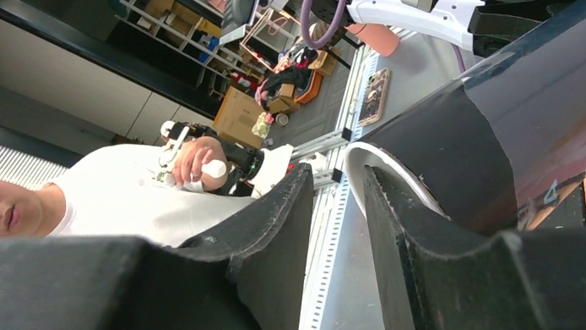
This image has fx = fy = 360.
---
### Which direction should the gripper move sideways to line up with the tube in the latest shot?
right

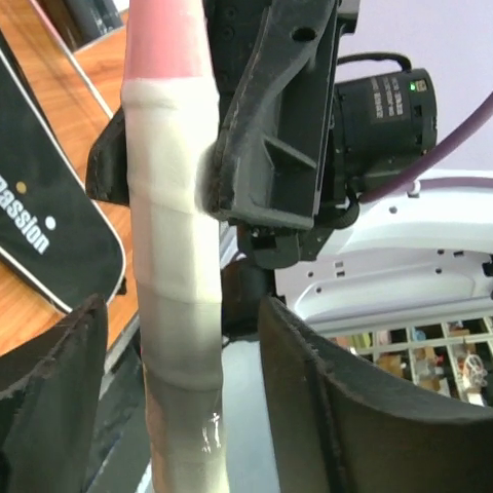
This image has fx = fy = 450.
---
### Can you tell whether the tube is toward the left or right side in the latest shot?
left

